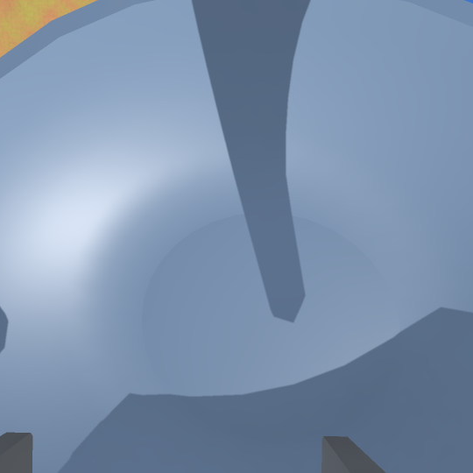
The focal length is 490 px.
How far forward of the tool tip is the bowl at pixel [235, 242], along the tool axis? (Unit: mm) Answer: 8 mm
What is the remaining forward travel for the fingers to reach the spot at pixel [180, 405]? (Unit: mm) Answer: 27 mm
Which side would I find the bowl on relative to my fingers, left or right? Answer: right
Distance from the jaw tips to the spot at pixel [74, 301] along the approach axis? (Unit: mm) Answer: 16 mm
